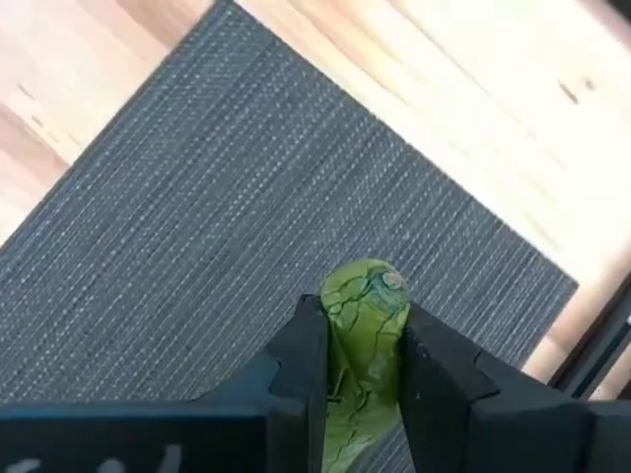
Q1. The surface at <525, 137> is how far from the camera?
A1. 34.5 centimeters.

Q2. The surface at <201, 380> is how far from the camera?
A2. 30.6 centimeters.

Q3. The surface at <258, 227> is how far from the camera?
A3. 31.7 centimeters.

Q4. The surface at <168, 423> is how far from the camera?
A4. 3.5 centimeters.

